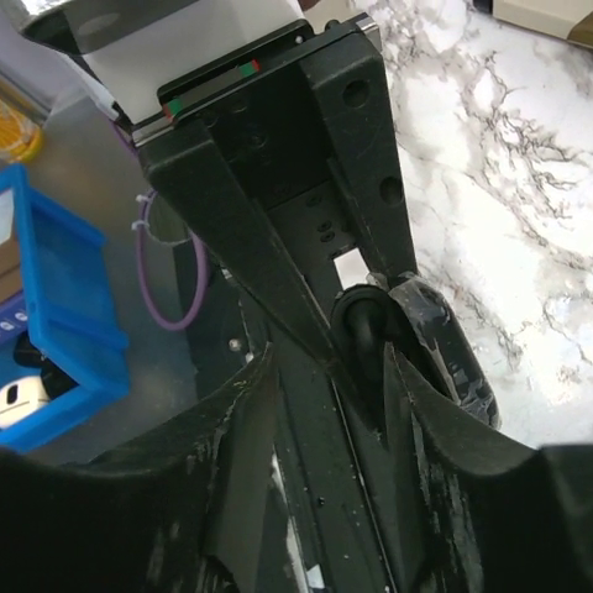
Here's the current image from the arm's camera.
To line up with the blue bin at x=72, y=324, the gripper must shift left.
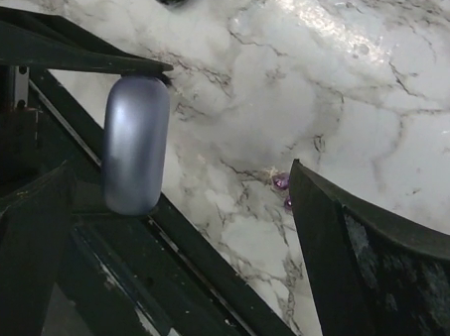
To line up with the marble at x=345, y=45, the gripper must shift right.
